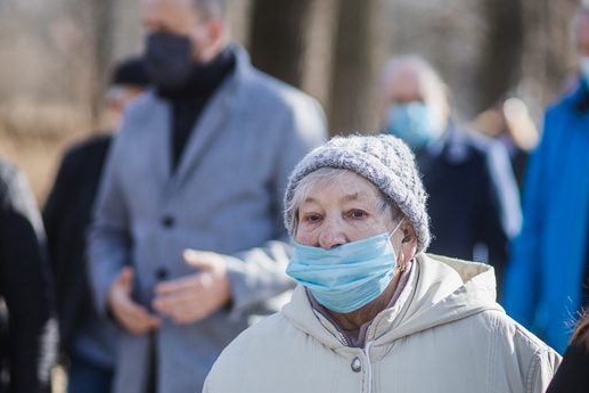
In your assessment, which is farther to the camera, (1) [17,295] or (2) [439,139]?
(2) [439,139]

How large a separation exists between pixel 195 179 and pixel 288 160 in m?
0.42

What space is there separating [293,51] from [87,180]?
4.56 metres

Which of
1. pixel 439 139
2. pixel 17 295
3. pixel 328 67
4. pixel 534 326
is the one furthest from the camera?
pixel 328 67

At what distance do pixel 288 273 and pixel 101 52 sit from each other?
2301cm

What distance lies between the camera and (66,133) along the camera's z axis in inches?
1089

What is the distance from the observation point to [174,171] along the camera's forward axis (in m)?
4.91

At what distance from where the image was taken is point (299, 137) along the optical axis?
4.90m

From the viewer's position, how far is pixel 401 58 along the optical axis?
7.38m

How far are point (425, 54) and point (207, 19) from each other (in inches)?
1518

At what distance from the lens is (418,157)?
260 inches

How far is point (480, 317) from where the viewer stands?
3.10 metres

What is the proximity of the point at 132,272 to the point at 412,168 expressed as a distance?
1918 mm

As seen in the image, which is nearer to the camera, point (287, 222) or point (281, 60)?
point (287, 222)

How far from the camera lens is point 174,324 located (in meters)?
4.77

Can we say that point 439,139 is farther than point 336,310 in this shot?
Yes

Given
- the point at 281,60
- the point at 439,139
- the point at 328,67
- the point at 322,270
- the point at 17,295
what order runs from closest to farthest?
1. the point at 322,270
2. the point at 17,295
3. the point at 439,139
4. the point at 281,60
5. the point at 328,67

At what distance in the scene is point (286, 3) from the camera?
10178 mm

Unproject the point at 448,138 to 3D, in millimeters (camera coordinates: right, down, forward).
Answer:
(941, -355, 6664)

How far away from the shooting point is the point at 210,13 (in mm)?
5059

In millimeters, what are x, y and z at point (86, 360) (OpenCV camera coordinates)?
(-1079, 849, 5613)

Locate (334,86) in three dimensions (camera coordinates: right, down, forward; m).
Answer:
(0.56, -1.55, 15.27)

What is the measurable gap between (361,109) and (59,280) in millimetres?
9467
